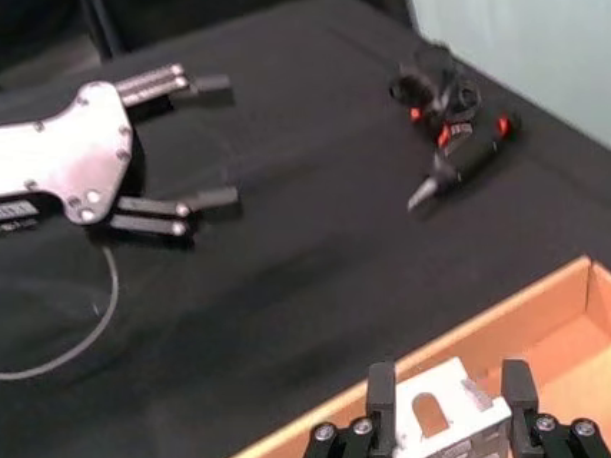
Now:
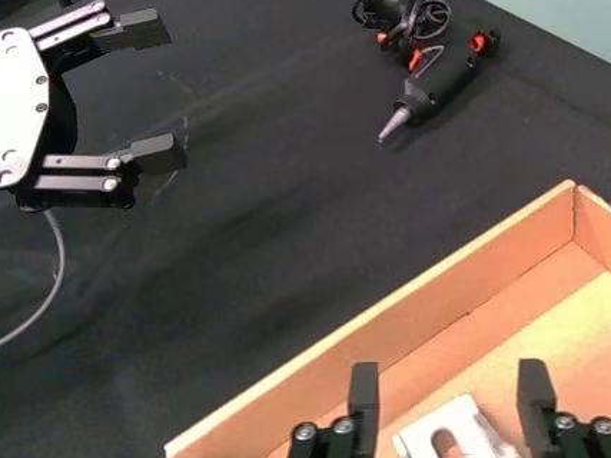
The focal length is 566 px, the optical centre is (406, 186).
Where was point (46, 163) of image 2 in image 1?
[121, 205]
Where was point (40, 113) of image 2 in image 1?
[121, 160]
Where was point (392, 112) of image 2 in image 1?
[421, 182]
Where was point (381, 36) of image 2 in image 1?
[414, 112]
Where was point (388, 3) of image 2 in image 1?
[423, 84]
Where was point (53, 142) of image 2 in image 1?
[126, 186]
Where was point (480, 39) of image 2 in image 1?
[504, 123]
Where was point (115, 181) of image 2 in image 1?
[183, 226]
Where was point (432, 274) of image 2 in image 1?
[459, 334]
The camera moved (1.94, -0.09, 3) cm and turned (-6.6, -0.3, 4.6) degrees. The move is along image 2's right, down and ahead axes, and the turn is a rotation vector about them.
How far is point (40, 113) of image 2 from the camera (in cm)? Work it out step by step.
Match in image 1: (121, 160)
Lens distortion: small
Without the rotation = (121, 160) rotated by (6.6, 0.3, -4.6) degrees = (118, 117)
Disparity in x = 118 − 40 = 78 px
Pixels from centre = 118 − 406 = -288 px
Depth = (focal length × move right − pixels from centre × move ahead) ÷ disparity = (566 × 1.94 − (-288) × 3) ÷ 78 = (1098.04 − (-864)) ÷ 78 = 1962.04 ÷ 78 = 25.2 cm
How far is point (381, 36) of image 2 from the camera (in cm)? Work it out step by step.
Match in image 1: (414, 112)
Lens distortion: small
Without the rotation = (414, 112) rotated by (6.6, 0.3, -4.6) degrees = (408, 44)
Disparity in x = 408 − 381 = 27 px
Pixels from centre = 408 − 406 = 2 px
Depth = (focal length × move right − pixels from centre × move ahead) ÷ disparity = (566 × 1.94 − 2 × 3) ÷ 27 = (1098.04 − 6) ÷ 27 = 1092.04 ÷ 27 = 40.4 cm
